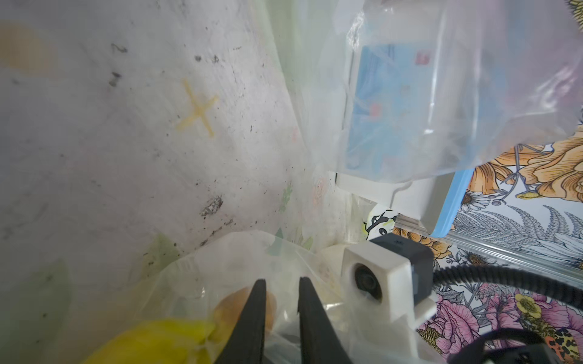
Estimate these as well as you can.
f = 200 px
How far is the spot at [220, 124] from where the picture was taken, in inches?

approximately 5.1 inches

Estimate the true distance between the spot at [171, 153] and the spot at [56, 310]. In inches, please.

approximately 2.8 inches

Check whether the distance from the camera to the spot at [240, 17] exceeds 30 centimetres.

nope

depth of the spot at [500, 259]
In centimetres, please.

approximately 74.2 centimetres

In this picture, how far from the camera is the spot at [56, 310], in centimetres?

approximately 7.9 centimetres

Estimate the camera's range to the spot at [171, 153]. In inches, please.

approximately 4.1 inches

